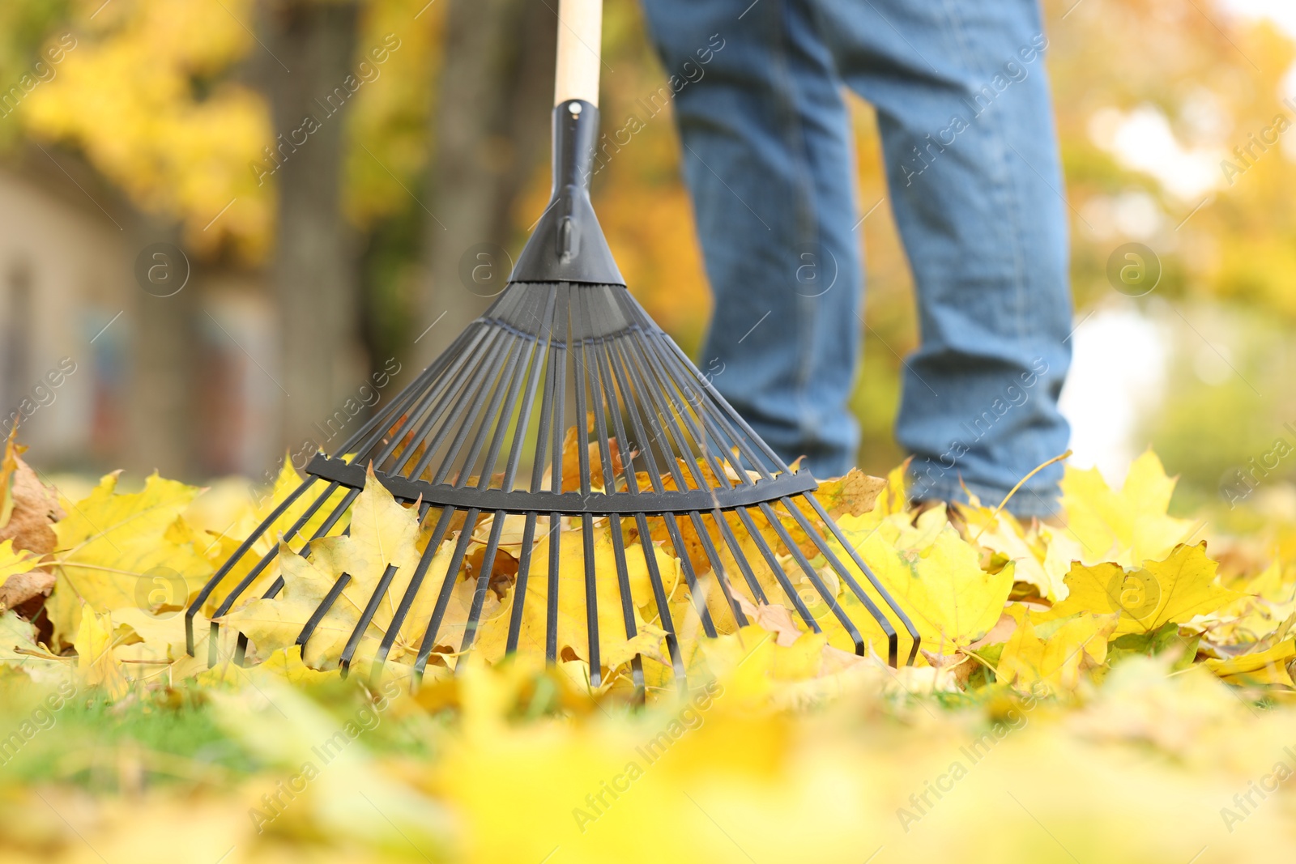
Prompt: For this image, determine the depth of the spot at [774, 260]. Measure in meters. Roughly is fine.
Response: 2.0

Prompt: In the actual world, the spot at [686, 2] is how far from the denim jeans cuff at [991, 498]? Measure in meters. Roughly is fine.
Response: 0.8

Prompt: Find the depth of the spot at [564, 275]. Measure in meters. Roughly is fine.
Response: 1.4

